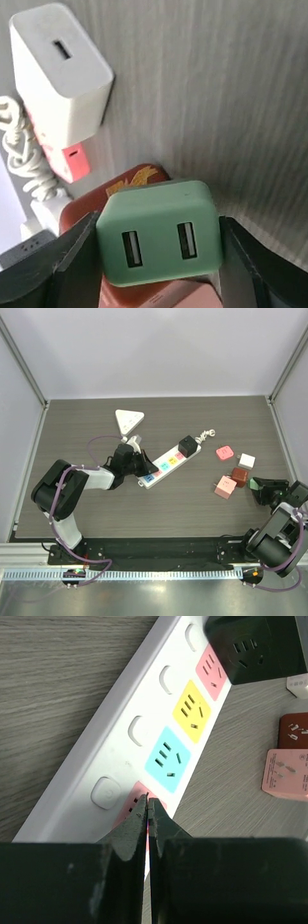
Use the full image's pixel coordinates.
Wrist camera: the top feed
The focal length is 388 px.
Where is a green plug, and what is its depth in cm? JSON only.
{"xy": [157, 222], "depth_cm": 12.2}
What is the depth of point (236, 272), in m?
0.10
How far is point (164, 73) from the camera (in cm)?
15.8
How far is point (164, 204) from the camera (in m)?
0.12
